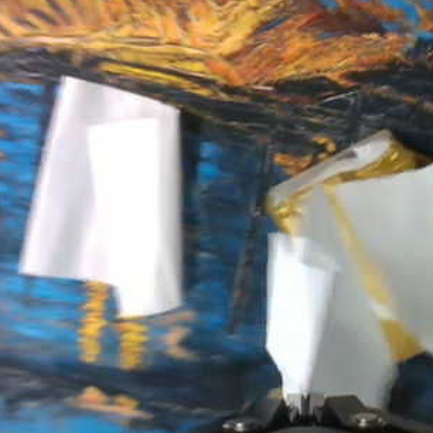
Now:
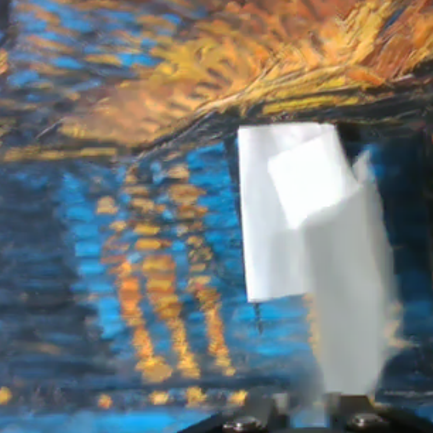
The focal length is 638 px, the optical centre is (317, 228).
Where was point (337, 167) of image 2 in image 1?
[168, 155]
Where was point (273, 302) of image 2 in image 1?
[50, 280]
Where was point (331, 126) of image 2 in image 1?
[174, 110]
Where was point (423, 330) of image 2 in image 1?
[209, 346]
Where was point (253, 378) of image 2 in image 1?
[3, 358]
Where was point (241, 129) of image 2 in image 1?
[68, 78]
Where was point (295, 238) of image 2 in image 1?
[95, 216]
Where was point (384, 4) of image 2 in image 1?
[265, 7]
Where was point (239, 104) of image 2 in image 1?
[75, 49]
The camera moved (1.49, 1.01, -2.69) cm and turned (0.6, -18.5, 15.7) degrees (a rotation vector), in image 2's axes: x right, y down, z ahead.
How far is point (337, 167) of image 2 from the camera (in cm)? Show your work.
Same point in image 1: (168, 155)
Lens distortion: small
Without the rotation = (168, 155) rotated by (-0.6, 18.5, -15.7) degrees = (361, 178)
Shift in x = 361 − 337 = 24 px
Pixels from centre = 361 − 317 = 44 px
Depth = (focal length × move right − pixels from centre × move ahead) ÷ shift = (638 × 1.49 − 44 × (-2.69)) ÷ 24 = (950.62 − (-118.36)) ÷ 24 = 1068.98 ÷ 24 = 44.5 cm
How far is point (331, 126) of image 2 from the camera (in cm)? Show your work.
Same point in image 1: (174, 110)
Lens distortion: small
Without the rotation = (174, 110) rotated by (-0.6, 18.5, -15.7) degrees = (355, 134)
Shift in x = 355 − 331 = 24 px
Pixels from centre = 355 − 317 = 38 px
Depth = (focal length × move right − pixels from centre × move ahead) ÷ shift = (638 × 1.49 − 38 × (-2.69)) ÷ 24 = (950.62 − (-102.22)) ÷ 24 = 1052.84 ÷ 24 = 43.9 cm
